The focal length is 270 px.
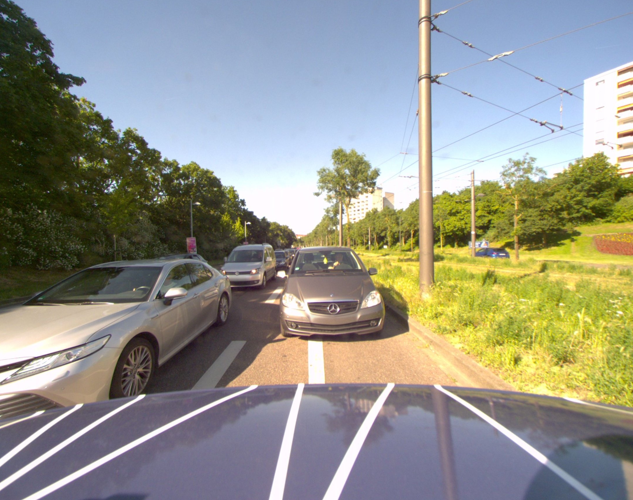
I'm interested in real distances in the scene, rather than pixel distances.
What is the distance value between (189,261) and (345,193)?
39.4 feet

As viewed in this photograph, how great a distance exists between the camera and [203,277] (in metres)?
5.01

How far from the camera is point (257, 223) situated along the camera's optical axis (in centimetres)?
5874

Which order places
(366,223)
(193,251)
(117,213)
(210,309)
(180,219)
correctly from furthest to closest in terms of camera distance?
(366,223) → (180,219) → (193,251) → (117,213) → (210,309)

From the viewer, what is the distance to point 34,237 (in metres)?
13.8

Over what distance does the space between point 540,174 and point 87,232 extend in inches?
1222

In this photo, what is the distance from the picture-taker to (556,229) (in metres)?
40.6

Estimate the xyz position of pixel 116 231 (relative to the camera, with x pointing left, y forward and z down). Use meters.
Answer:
(14.69, 18.58, -1.34)

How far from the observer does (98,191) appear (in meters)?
19.1

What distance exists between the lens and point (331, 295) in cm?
443

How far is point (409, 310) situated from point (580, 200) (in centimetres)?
4562

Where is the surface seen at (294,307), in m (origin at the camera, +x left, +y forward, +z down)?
(0.37, 4.28, 0.94)

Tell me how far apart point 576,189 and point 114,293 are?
167ft

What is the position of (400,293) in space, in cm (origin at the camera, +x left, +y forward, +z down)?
(-216, 704, 113)

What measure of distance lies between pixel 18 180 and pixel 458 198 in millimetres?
56302

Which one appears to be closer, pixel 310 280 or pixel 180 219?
pixel 310 280

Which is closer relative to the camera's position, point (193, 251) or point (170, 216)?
point (193, 251)

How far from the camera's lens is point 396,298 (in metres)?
6.78

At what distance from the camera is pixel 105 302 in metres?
4.19

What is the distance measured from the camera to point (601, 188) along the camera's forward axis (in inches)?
1461

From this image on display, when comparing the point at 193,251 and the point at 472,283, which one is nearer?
the point at 472,283

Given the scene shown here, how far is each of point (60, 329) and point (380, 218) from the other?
51991 mm

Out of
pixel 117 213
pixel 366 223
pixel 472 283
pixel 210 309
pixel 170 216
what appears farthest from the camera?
pixel 366 223
